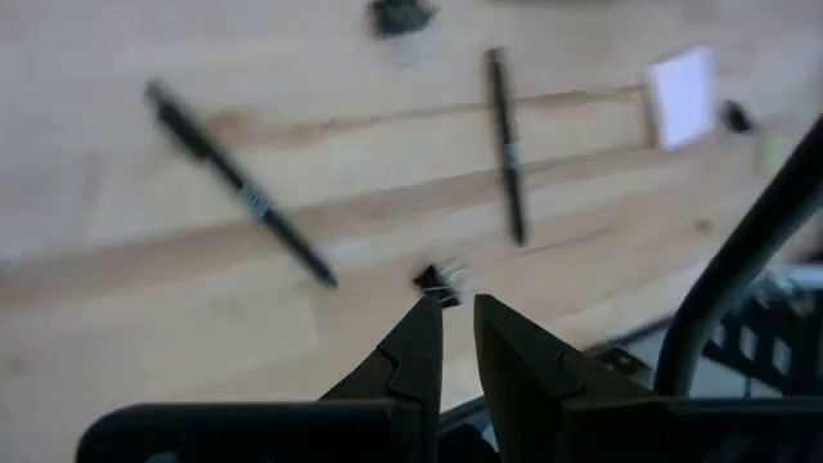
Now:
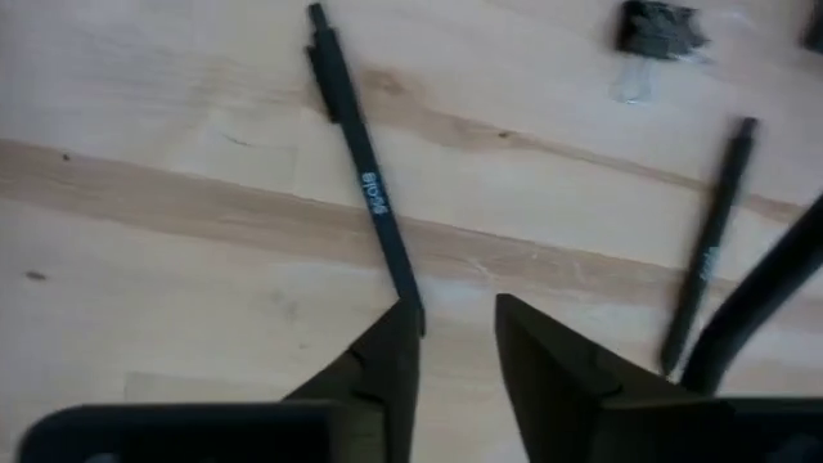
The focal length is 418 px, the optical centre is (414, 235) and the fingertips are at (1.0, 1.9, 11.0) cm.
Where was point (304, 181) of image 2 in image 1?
[197, 211]
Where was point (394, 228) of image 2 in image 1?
[279, 219]
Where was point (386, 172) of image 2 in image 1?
[258, 181]
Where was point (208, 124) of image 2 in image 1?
[106, 196]
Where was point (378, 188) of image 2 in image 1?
[255, 194]
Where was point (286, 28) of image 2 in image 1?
[134, 109]
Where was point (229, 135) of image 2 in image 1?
[127, 198]
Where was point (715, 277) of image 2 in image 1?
[520, 164]
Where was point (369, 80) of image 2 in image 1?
[215, 122]
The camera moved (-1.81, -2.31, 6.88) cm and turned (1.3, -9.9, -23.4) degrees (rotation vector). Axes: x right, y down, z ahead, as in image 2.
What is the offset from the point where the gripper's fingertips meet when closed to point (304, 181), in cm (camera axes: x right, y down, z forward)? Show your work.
In image 1: (197, 211)
Lens distortion: small, but the parallax is too slight for a reliable depth
Estimated depth ≈ 17.6 cm
Right of the camera = (x − centre x) × depth / focal length = (304 − 414) × 17.6 / 418 = -4.6 cm
Down from the camera = (y − centre y) × depth / focal length = (181 − 235) × 17.6 / 418 = -2.3 cm
Offset = (right, down, depth) − fingertips = (-4.6, -2.3, 17.6) − (1.0, 1.9, 11.0) = (-5.6, -4.2, 6.6) cm
Between the fingers? no
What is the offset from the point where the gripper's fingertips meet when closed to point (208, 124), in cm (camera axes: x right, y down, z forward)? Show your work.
In image 1: (106, 196)
Lens distortion: small, but the parallax is too slight for a reliable depth
Estimated depth ≈ 16.3 cm
Right of the camera = (x − centre x) × depth / focal length = (208 − 414) × 16.3 / 418 = -8.0 cm
Down from the camera = (y − centre y) × depth / focal length = (124 − 235) × 16.3 / 418 = -4.3 cm
Offset = (right, down, depth) − fingertips = (-8.0, -4.3, 16.3) − (1.0, 1.9, 11.0) = (-9.0, -6.2, 5.3) cm
Between the fingers? no
